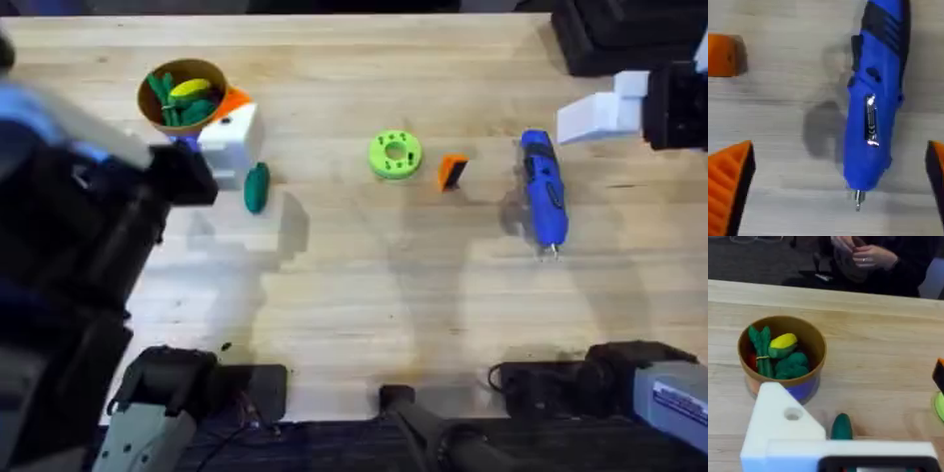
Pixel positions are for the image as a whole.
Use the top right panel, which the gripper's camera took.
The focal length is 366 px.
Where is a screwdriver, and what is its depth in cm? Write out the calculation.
Position in the image: (876, 83)
Opposite edges: (848, 90), (902, 96)
Size in the image = √((902 − 848)² + (96 − 90)²) = 54 px
True size ≈ 5.2 cm
Depth = focal length × true size ÷ size in the image = 366 × 5.2 ÷ 54 = 35.2 cm
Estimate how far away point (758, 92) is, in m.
0.384
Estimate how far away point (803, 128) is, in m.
0.389
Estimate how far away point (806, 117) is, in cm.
38.7
